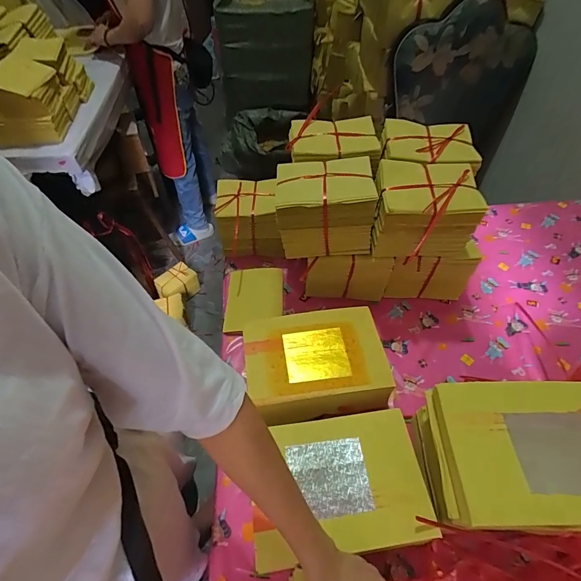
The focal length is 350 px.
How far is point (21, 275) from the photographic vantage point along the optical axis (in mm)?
197

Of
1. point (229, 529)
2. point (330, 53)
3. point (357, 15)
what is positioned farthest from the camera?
point (330, 53)

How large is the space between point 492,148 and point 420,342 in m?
1.193

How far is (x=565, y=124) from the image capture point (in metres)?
1.199

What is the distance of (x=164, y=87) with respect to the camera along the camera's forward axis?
1413 mm

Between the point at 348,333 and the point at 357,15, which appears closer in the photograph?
the point at 348,333

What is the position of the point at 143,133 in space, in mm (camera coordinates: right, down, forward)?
(-736, -784, 1744)

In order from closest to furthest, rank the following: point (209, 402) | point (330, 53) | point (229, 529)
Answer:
point (209, 402), point (229, 529), point (330, 53)

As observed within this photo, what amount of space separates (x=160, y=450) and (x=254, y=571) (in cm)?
21.3

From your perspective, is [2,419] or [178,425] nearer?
[2,419]

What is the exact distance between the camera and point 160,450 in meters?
0.439

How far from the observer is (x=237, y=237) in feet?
2.428

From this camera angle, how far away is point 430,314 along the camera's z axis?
71.5 cm

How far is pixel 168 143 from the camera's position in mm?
1542

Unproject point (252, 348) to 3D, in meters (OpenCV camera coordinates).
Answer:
(-0.063, 0.097, 0.586)

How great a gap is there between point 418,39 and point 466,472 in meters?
1.153

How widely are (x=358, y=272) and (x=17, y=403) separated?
56.6 cm

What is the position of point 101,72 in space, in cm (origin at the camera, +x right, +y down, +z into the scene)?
(-73.0, -84.1, 134.8)

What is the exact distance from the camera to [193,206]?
1.757m

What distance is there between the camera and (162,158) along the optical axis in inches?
63.77

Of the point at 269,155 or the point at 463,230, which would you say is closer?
the point at 463,230

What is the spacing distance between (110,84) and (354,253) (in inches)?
51.71

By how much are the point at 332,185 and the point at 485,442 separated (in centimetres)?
43.3
